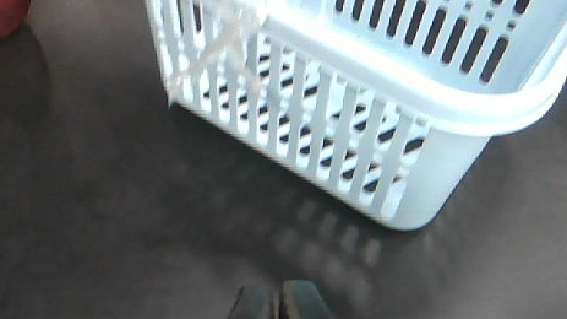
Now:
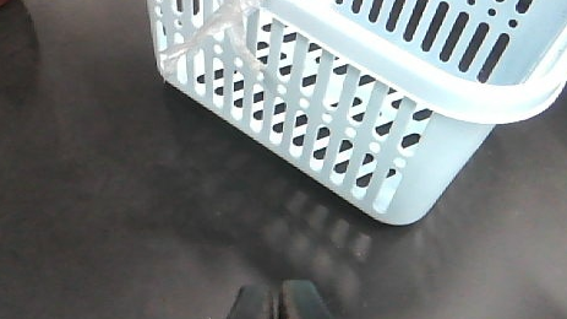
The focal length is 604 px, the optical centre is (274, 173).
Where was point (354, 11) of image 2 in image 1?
[354, 19]
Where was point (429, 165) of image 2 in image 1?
[432, 171]
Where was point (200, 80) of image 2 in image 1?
[205, 97]
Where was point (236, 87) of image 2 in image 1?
[241, 102]
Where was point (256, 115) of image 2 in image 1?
[262, 129]
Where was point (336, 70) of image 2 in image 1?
[337, 79]
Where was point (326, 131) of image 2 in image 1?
[330, 141]
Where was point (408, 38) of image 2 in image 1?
[408, 43]
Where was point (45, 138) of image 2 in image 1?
[60, 160]
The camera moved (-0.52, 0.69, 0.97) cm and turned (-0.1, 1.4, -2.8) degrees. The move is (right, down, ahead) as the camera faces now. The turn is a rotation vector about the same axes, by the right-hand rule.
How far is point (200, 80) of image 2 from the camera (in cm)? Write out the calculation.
Same point in image 1: (205, 97)
Lens distortion: small
With the camera's turn undone = (205, 97) rotated by (0.1, -1.4, 2.8) degrees = (194, 92)
Shift in y = 92 - 80 = 12 px
Pixels from centre = 92 - 173 = -81 px
Depth = (focal length × move down - pixels from centre × move ahead) / shift = (604 × 0.69 - (-81) × 0.97) / 12 = (416.76 - (-78.57)) / 12 = 495.33 / 12 = 41.3 cm
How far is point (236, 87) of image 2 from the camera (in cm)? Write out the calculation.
Same point in image 1: (241, 102)
Lens distortion: small
With the camera's turn undone = (241, 102) rotated by (0.1, -1.4, 2.8) degrees = (230, 99)
Shift in y = 99 - 87 = 12 px
Pixels from centre = 99 - 173 = -74 px
Depth = (focal length × move down - pixels from centre × move ahead) / shift = (604 × 0.69 - (-74) × 0.97) / 12 = (416.76 - (-71.78)) / 12 = 488.54 / 12 = 40.7 cm
